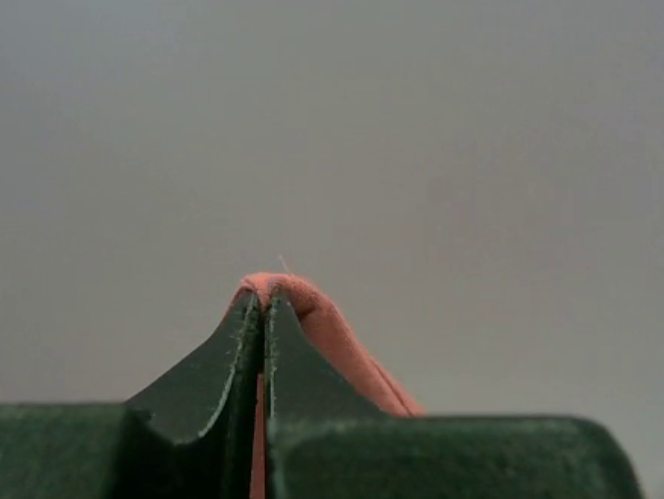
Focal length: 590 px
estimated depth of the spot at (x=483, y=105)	66.0 cm
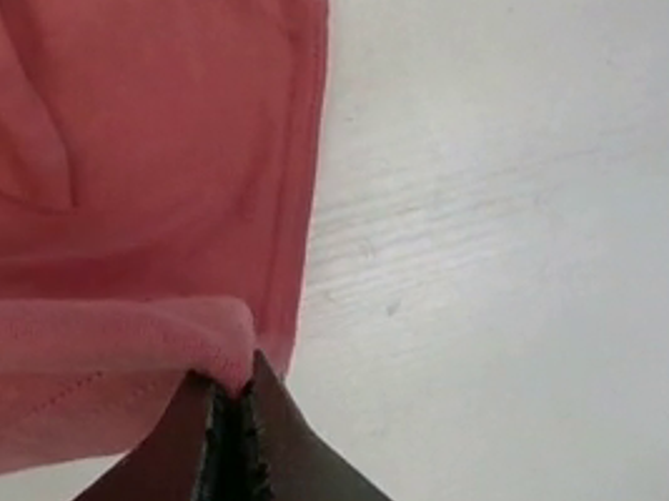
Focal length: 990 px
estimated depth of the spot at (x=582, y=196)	33.8 cm
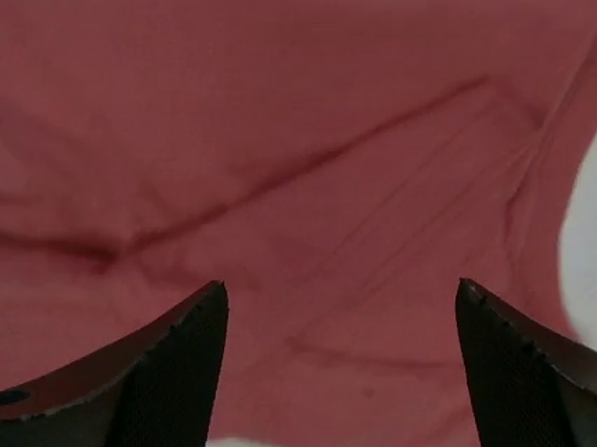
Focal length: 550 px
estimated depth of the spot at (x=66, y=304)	31.6 cm
